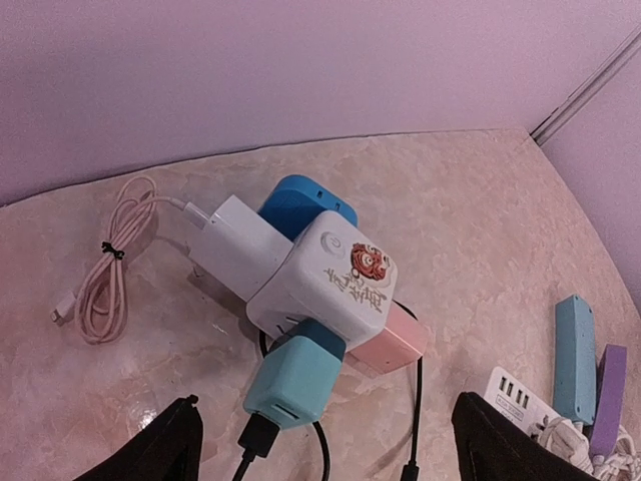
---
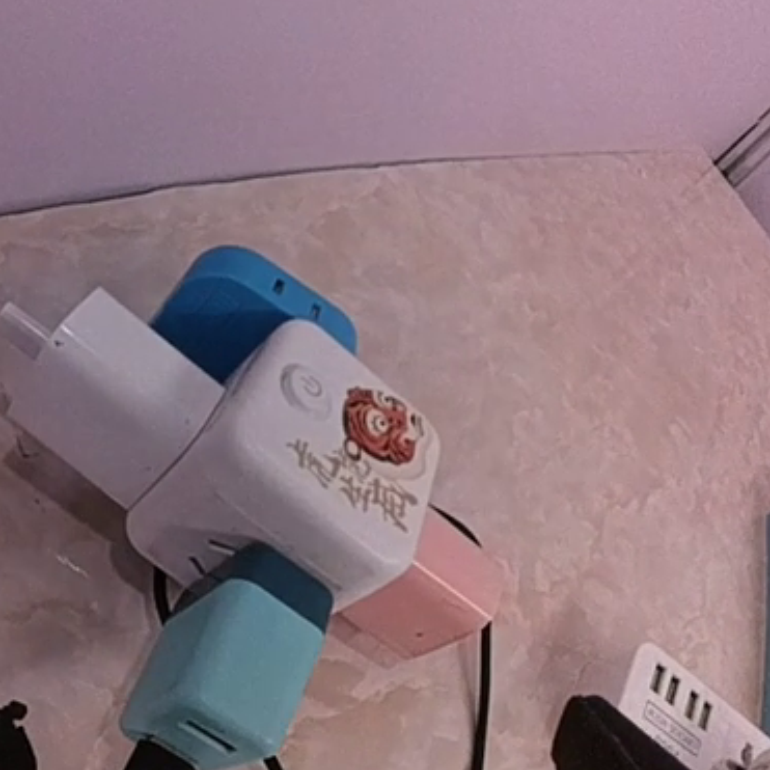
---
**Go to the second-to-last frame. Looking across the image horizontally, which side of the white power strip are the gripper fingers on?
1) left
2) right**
1) left

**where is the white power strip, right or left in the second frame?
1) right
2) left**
1) right

